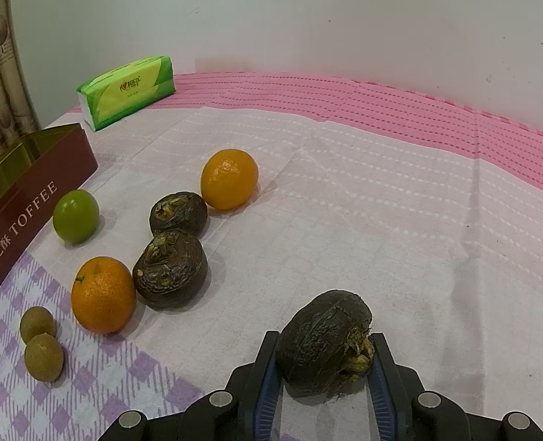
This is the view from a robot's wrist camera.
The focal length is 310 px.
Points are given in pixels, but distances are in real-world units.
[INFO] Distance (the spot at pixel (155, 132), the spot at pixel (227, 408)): 31.2 cm
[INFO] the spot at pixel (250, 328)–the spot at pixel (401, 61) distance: 36.9 cm
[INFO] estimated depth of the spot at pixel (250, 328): 13.4 cm
